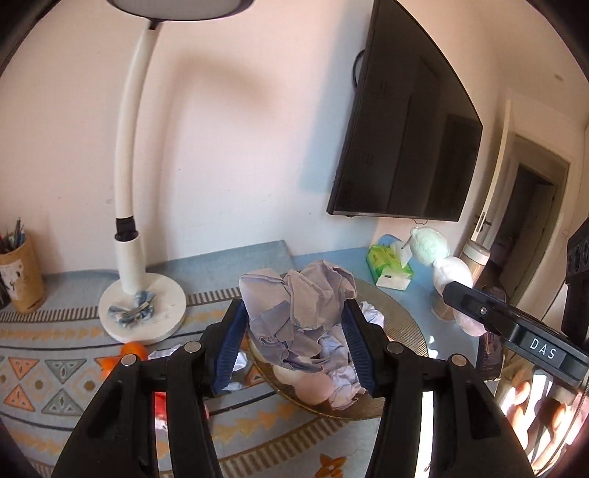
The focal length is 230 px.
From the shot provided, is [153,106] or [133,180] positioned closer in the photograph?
[153,106]

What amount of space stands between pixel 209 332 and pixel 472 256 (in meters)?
0.528

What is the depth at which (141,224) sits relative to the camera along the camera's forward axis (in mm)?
342

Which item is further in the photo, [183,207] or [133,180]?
[183,207]

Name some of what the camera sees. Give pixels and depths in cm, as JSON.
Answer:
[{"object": "round brown plate", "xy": [405, 320], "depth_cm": 33.1}, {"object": "crumpled blue-grey cloth", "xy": [297, 305], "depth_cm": 9.9}]

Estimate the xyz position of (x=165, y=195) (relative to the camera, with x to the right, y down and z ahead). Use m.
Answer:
(-0.221, -0.088, 0.346)

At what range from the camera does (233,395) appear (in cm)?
23.3

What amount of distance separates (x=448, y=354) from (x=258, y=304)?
0.473 m

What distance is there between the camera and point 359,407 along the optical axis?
206 millimetres

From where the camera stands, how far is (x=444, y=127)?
516 millimetres

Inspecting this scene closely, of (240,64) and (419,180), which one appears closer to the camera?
(240,64)

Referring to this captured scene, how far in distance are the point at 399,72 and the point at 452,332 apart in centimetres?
60.8

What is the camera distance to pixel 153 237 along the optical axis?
0.366 meters

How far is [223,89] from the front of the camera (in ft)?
0.996

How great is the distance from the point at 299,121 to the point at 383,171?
0.693 ft

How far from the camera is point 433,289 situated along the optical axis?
565 millimetres

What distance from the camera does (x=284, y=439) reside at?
191 millimetres

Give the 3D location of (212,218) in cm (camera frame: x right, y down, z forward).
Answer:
(-15.3, -5.3, 41.9)
